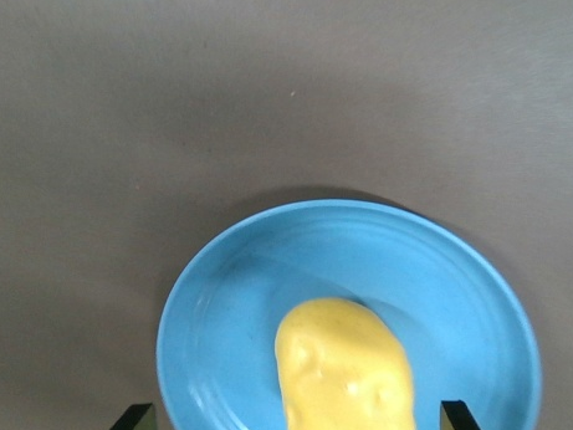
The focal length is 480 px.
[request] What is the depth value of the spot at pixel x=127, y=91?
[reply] 26.4 cm
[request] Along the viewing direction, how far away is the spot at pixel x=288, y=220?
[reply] 24.5 cm
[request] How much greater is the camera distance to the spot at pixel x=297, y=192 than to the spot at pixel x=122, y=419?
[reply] 11.3 cm
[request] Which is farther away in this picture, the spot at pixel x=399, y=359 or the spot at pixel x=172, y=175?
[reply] The spot at pixel x=172, y=175
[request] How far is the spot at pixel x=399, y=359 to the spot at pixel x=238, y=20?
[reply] 18.3 cm
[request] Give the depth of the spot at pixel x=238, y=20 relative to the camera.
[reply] 24.2 cm
